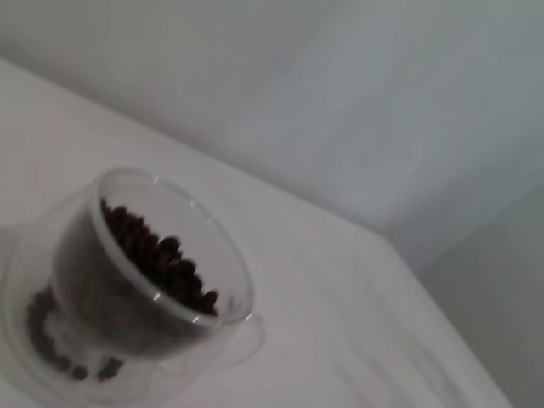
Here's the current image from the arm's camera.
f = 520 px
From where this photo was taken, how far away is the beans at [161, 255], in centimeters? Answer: It's 24.5 cm away.
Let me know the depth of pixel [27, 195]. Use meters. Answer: I'd say 0.295 m.
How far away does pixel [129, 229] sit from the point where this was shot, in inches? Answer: About 9.4 in from the camera.
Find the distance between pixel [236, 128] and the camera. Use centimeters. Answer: Close to 55.2 cm.
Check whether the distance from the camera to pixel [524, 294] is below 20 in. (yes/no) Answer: no
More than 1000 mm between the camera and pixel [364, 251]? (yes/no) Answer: no
